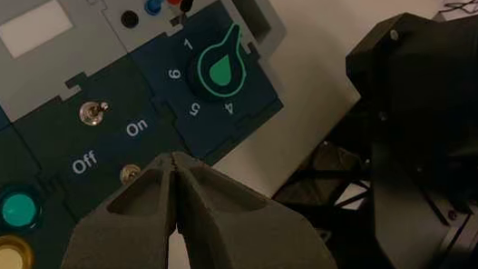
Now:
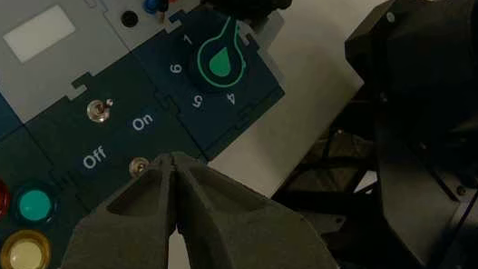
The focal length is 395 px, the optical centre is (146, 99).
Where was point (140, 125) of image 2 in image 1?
[134, 131]
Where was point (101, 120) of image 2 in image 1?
[93, 123]
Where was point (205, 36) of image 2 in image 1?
[207, 43]
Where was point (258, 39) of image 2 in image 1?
[260, 49]
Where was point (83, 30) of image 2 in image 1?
[81, 27]
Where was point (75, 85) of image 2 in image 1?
[69, 85]
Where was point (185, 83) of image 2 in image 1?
[183, 89]
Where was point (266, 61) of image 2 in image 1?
[266, 72]
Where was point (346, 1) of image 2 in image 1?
[348, 15]
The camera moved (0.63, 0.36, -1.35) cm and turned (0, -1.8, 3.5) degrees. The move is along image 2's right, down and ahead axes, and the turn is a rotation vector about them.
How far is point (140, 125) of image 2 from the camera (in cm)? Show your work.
Match in image 1: (134, 131)
Lens distortion: small
Without the rotation = (134, 131) rotated by (0, 1.8, -3.5) degrees = (148, 131)
Shift in x = 148 - 140 = 8 px, too small to triangulate
Depth by eye ~ 30.5 cm
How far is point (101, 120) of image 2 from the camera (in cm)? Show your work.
Match in image 1: (93, 123)
Lens distortion: small
Without the rotation = (93, 123) rotated by (0, 1.8, -3.5) degrees = (107, 126)
Shift in x = 107 - 101 = 6 px, too small to triangulate
Depth by eye ~ 29.7 cm
